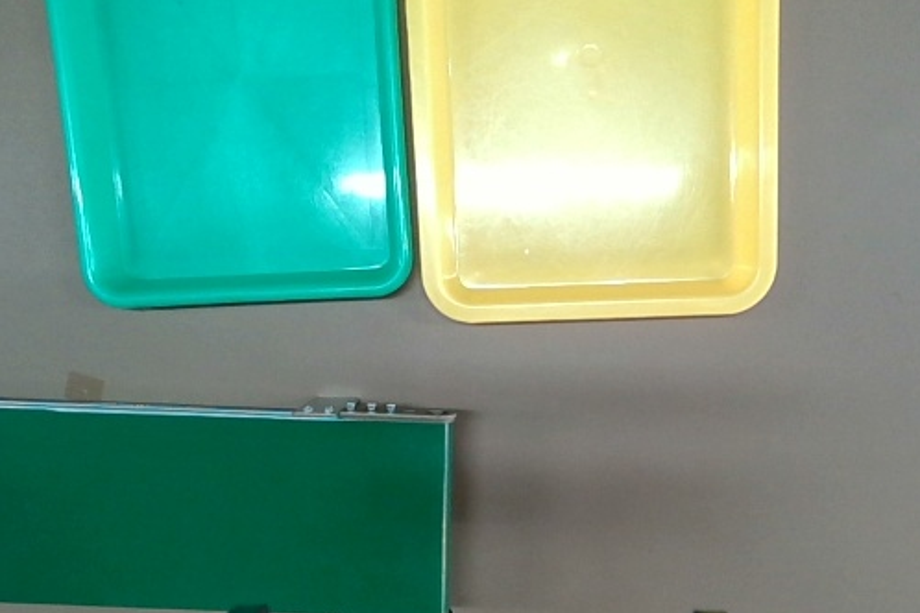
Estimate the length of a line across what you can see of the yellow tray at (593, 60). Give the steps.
Actual size ≈ 26.6 cm
Opposite edges: (412, 121), (776, 121)
Size in pixels = 776 − 412 = 364 px
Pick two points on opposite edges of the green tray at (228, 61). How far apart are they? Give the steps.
Actual size ≈ 24.9 cm
Opposite edges: (63, 118), (399, 98)
Size in pixels = √((399 − 63)² + (118 − 98)²) = 337 px
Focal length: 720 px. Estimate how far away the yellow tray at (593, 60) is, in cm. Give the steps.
Distance from the camera = focal length × actual size / size in pixels = 720 × 26.6 / 364 = 52.6 cm
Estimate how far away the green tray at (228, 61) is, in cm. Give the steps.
Distance from the camera = focal length × actual size / size in pixels = 720 × 24.9 / 337 = 53.2 cm
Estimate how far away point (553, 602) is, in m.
0.60
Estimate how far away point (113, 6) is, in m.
0.54
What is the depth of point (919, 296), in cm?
56.0
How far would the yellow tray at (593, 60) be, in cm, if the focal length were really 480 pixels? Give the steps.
Distance from the camera = focal length × actual size / size in pixels = 480 × 26.6 / 364 = 35.1 cm
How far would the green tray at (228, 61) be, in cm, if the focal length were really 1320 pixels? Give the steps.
Distance from the camera = focal length × actual size / size in pixels = 1320 × 24.9 / 337 = 97.5 cm
